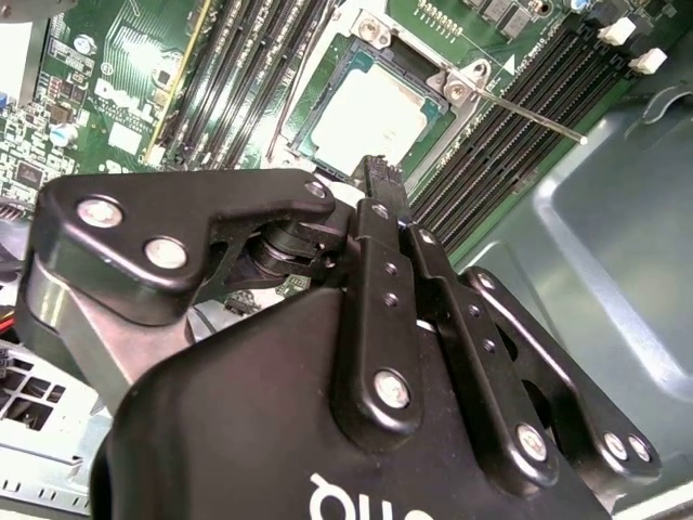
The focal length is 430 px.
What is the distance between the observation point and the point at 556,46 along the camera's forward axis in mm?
181

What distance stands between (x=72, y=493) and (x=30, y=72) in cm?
23.2

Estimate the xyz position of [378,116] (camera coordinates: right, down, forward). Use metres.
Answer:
(0.016, -0.064, 0.194)

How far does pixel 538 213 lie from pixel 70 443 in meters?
0.275

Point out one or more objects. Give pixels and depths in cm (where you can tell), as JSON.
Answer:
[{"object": "thin latch lever", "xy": [520, 112]}, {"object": "cpu", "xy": [368, 119], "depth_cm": 19.4}]

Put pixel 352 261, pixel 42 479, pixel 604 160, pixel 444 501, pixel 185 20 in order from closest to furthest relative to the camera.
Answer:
pixel 444 501
pixel 352 261
pixel 185 20
pixel 604 160
pixel 42 479

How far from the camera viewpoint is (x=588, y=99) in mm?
194

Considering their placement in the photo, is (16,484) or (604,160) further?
(16,484)

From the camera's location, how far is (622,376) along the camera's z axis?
144mm

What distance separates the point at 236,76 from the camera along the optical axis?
7.41 inches

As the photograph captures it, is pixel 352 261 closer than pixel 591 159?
Yes

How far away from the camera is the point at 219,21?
174mm

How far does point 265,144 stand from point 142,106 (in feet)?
0.193

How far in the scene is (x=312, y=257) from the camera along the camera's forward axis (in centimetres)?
12.3

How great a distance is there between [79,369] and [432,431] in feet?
0.214

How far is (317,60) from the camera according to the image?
18.6cm

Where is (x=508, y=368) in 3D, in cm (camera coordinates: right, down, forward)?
(3.4, 2.3, 8.8)

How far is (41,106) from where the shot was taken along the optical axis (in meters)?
0.198
